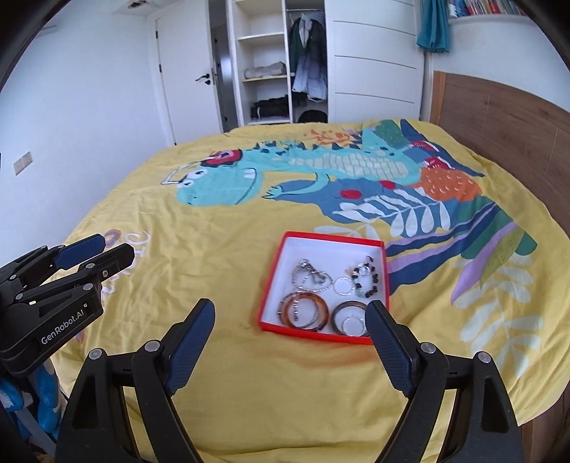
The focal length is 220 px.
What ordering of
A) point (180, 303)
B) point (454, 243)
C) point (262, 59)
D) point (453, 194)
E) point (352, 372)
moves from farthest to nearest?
point (262, 59) → point (453, 194) → point (454, 243) → point (180, 303) → point (352, 372)

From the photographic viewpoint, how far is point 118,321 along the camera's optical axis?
0.33 m

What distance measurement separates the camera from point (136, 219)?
1.941 ft

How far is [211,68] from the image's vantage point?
1.35 metres

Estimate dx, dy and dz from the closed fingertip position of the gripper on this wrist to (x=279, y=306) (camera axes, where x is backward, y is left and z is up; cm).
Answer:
(-24.2, 1.9, -7.4)

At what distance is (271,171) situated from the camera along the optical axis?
29.15 inches

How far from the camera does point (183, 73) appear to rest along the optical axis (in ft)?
4.77

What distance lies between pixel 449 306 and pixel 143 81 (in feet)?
9.27

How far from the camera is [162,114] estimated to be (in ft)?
6.13

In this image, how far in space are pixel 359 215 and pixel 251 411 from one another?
0.47 metres

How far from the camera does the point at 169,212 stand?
608 millimetres

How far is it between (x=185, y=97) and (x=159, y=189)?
1620mm

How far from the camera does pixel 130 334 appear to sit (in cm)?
31.7

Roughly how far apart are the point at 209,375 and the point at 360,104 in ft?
5.65

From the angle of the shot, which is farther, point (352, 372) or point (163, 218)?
point (163, 218)

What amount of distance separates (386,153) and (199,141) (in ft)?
3.52

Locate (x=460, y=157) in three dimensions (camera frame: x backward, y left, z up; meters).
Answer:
(-0.622, -0.672, 0.338)

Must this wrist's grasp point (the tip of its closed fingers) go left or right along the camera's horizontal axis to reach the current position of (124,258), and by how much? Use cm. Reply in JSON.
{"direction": "left", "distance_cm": 13.0}

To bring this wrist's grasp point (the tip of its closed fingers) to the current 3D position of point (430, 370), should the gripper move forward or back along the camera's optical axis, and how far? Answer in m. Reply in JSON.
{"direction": "back", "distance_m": 0.071}

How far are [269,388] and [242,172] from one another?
2.275ft

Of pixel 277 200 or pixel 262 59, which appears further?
pixel 262 59

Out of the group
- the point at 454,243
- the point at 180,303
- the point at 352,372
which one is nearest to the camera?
the point at 352,372

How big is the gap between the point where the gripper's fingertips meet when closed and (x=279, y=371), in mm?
215

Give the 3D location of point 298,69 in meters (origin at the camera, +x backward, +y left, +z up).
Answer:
(-1.247, -0.065, 1.273)

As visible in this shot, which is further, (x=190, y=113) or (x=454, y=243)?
(x=190, y=113)

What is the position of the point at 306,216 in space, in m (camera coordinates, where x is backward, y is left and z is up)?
(-0.538, -0.042, 0.067)

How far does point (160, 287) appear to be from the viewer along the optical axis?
40.6 cm
